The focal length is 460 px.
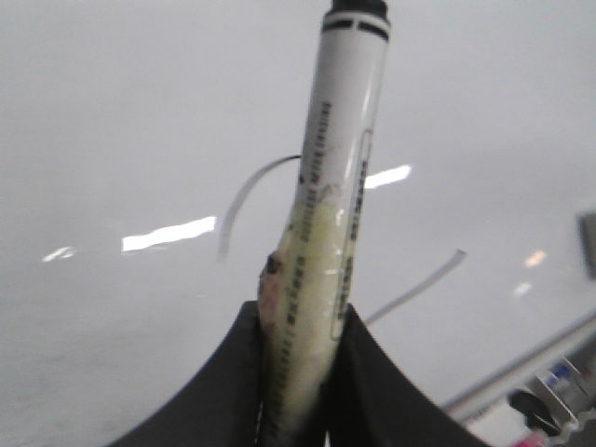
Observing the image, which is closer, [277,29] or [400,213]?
[277,29]

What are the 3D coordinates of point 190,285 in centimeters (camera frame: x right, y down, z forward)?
(-5.7, 4.2, 24.2)

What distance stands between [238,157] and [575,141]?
14.44 inches

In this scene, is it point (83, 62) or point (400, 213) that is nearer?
point (83, 62)

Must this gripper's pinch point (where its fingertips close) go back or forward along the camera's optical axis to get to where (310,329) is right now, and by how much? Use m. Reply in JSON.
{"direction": "back", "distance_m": 0.028}

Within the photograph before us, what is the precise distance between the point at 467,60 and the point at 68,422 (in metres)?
0.361

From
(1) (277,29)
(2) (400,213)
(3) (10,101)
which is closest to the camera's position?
(3) (10,101)

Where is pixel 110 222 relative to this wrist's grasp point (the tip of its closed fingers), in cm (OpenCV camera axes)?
(-9.0, -2.5, 10.6)

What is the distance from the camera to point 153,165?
23.4cm

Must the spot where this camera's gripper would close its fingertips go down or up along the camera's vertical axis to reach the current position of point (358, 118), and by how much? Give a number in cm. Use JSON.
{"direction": "up", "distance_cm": 5.0}

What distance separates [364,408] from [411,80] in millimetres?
300

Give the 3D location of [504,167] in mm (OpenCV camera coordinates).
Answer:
(174, -32, 391)

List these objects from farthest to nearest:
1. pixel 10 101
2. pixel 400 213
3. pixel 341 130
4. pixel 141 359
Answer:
pixel 400 213
pixel 141 359
pixel 10 101
pixel 341 130

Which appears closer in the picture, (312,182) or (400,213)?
(312,182)

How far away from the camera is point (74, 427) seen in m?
0.210

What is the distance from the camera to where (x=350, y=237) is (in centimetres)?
8.9

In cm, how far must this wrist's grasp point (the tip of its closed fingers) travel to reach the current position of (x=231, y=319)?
14.5

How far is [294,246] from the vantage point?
9.0cm

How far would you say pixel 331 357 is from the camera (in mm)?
90

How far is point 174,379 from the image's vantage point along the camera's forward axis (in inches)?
9.26

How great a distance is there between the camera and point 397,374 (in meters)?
0.083

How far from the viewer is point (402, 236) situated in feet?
1.064

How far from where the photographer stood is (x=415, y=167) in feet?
1.098

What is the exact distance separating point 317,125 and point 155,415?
2.25 inches

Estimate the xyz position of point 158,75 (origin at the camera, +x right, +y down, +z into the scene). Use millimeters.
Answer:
(-72, -66, 237)

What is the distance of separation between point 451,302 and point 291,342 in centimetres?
28.8

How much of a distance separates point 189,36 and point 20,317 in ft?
0.521
